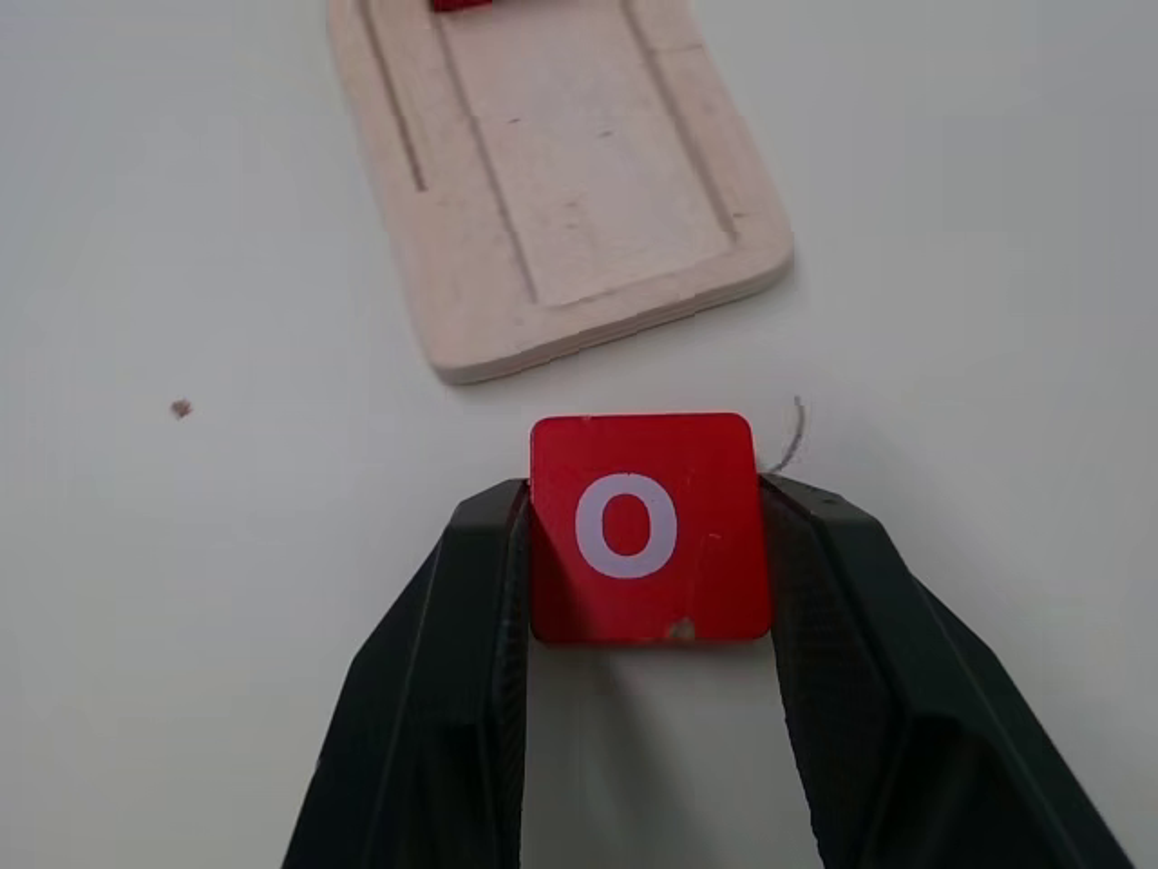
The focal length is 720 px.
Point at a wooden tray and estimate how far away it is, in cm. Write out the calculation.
Location: (576, 194)
Opposite edges: (379, 199), (727, 94)
Size in pixels = √((727 − 379)² + (199 − 94)²) = 363 px
Real size ≈ 6.8 cm
Distance = focal length × real size ÷ size in pixels = 720 × 6.8 ÷ 363 = 13.5 cm
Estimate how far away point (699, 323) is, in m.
0.125
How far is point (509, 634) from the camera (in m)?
0.068
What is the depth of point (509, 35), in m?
0.137
